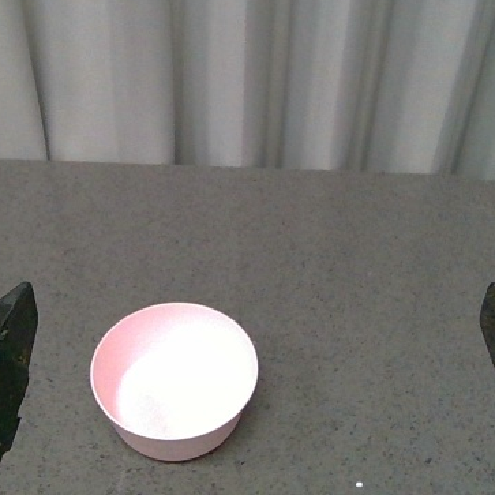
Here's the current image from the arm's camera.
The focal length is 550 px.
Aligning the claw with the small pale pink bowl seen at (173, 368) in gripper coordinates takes 1in to the left and 11in down.
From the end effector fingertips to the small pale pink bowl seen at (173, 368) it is 15in.
